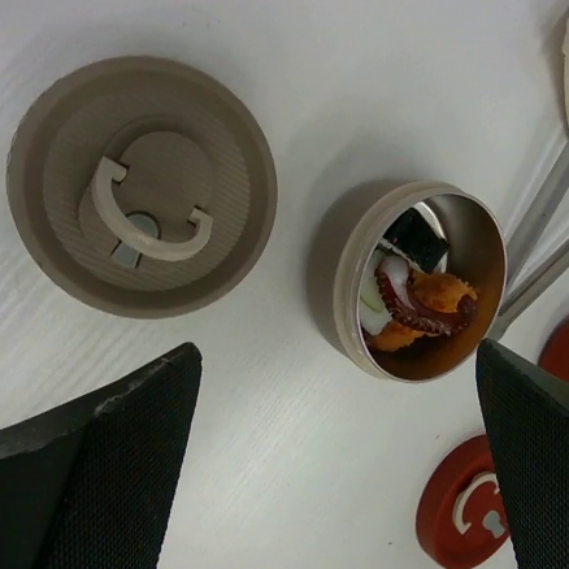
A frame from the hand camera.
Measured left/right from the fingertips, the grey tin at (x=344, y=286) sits 0.5 centimeters right.
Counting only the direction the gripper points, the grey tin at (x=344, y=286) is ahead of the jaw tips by 8.0 centimeters.
